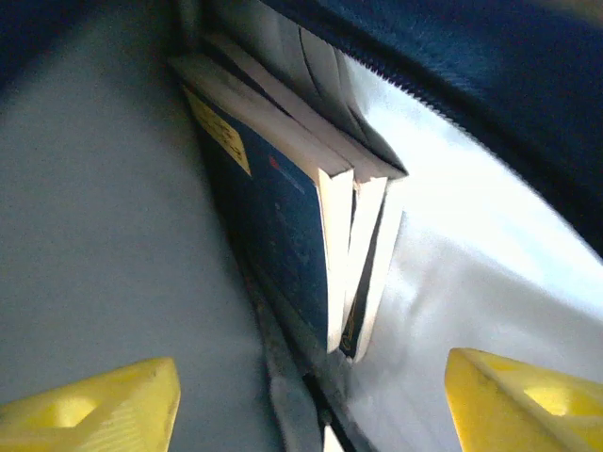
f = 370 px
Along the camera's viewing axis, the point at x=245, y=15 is 0.194 m out.
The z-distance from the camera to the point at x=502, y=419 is 0.068 m.
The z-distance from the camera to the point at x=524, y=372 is 0.075 m.
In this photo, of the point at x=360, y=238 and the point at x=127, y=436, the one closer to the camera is the point at x=127, y=436.
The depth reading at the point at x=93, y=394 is 0.072 m.
